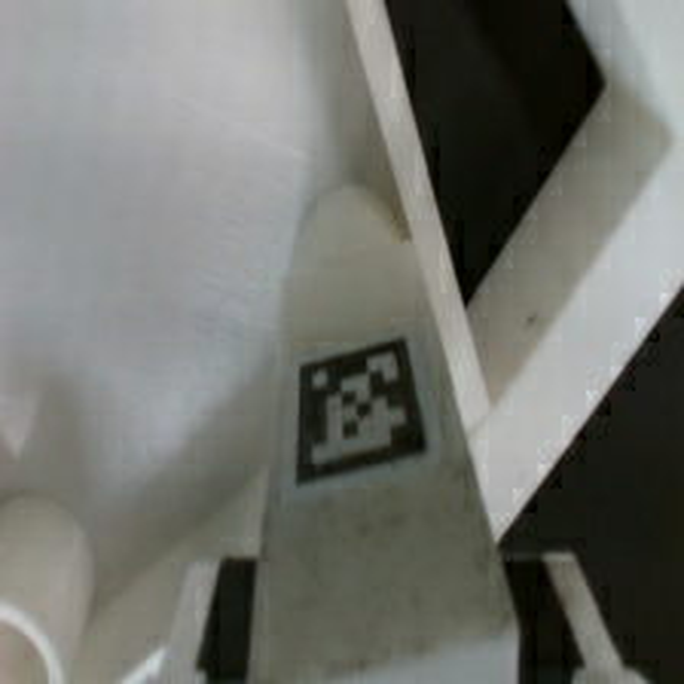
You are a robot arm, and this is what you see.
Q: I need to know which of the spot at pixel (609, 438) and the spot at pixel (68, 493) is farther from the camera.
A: the spot at pixel (609, 438)
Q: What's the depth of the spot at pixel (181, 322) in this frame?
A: 12.7 centimeters
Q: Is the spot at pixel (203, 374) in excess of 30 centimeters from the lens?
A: no
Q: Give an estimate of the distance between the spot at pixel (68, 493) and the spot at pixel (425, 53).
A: 12.1 centimeters
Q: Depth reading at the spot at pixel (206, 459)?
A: 14.0 centimeters
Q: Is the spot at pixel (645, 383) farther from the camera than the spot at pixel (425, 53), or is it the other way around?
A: the spot at pixel (645, 383)
